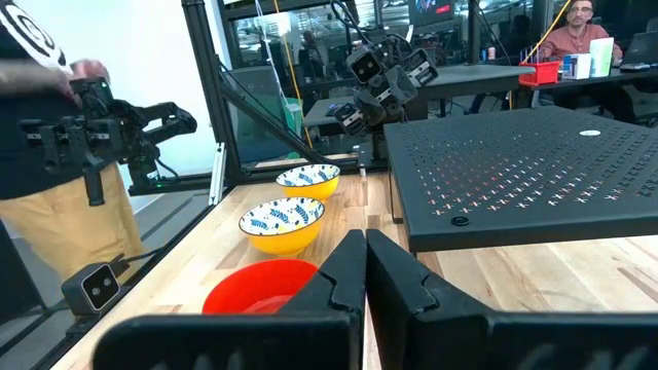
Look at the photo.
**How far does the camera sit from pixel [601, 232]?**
Approximately 171 mm

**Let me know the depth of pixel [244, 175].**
Approximately 808 mm

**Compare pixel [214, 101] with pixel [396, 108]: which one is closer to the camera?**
Pixel [396, 108]

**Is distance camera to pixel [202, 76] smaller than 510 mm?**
No

